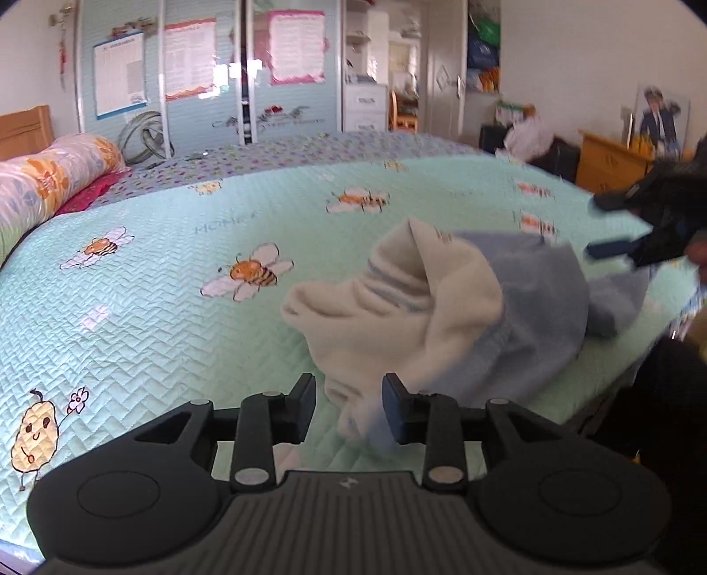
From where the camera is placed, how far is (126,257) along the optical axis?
488 mm

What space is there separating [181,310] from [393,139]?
1403 mm

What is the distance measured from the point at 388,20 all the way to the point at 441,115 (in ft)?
3.74

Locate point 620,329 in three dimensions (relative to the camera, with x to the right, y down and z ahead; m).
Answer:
(0.348, 0.050, 0.321)

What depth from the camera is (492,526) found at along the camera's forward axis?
0.04 metres

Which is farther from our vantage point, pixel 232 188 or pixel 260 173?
pixel 260 173

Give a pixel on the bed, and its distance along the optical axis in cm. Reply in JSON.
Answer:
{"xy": [146, 310], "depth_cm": 36.7}

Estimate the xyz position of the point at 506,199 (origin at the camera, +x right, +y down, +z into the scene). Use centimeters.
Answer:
(38.5, -22.4, 74.7)

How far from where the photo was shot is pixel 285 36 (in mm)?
1876

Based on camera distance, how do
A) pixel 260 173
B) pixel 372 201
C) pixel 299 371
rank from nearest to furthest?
pixel 299 371 < pixel 372 201 < pixel 260 173

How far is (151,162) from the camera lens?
2.01 meters

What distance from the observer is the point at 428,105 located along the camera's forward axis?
120.15 inches

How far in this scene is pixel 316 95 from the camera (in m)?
2.22

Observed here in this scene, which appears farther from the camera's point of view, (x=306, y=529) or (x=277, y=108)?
(x=277, y=108)

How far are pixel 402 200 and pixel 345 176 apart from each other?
0.767 ft

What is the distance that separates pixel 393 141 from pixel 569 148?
0.99 meters

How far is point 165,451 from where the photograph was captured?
0.06m

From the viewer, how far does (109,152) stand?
1.05 meters
